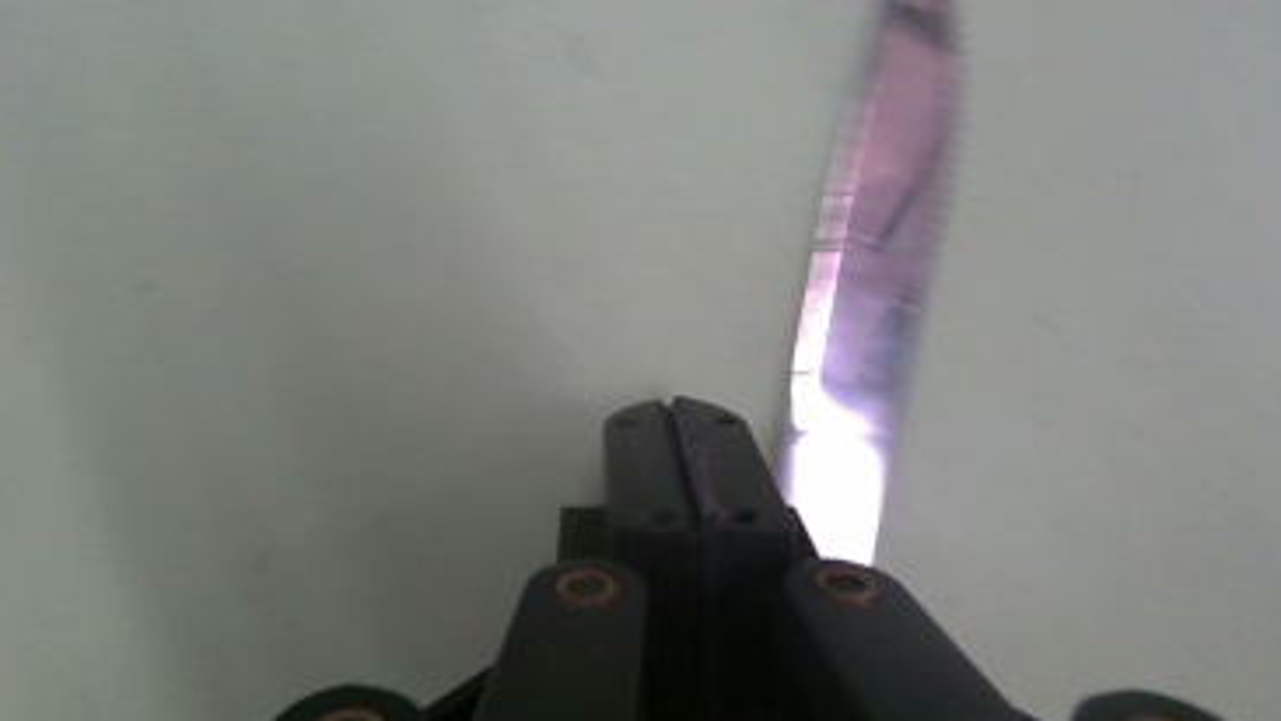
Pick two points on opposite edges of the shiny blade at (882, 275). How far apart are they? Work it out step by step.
True size ≈ 1.8 cm
Edge pixels: (808, 261), (928, 285)
Apparent size = √((928 − 808)² + (285 − 261)²) = 122 px
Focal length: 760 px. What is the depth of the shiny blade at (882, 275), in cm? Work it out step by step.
Distance from the camera = focal length × true size / apparent size = 760 × 1.8 / 122 = 11.2 cm
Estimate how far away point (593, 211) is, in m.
0.12
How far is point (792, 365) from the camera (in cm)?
11.4
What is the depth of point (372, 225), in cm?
12.0
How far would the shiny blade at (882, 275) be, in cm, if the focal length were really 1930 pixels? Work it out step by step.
Distance from the camera = focal length × true size / apparent size = 1930 × 1.8 / 122 = 28.5 cm
